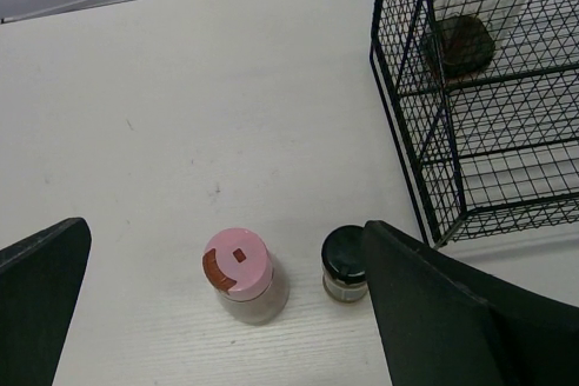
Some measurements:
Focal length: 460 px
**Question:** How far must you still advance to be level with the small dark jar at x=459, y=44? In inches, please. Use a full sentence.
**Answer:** The gripper's remaining advance to be level with the small dark jar at x=459, y=44 is 10.6 inches.

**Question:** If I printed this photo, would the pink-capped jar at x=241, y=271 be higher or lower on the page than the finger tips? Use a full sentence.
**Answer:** In the photo, the pink-capped jar at x=241, y=271 appears lower than the finger tips.

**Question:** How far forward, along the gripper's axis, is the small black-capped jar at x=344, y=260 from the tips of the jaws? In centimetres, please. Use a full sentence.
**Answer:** The forward distance from the fingertips along the approach axis to the small black-capped jar at x=344, y=260 is 7.2 centimetres.

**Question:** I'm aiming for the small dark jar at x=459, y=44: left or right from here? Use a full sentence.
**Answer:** Relative to the gripper, the small dark jar at x=459, y=44 is on the right.

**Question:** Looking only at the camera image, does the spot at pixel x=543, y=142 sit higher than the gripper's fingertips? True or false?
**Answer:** True.

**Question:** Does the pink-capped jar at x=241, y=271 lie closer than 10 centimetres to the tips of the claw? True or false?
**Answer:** False

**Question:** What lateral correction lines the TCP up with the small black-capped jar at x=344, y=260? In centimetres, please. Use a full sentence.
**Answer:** The left/right displacement of the small black-capped jar at x=344, y=260 relative to the tool tip is 7.4 centimetres to the right.

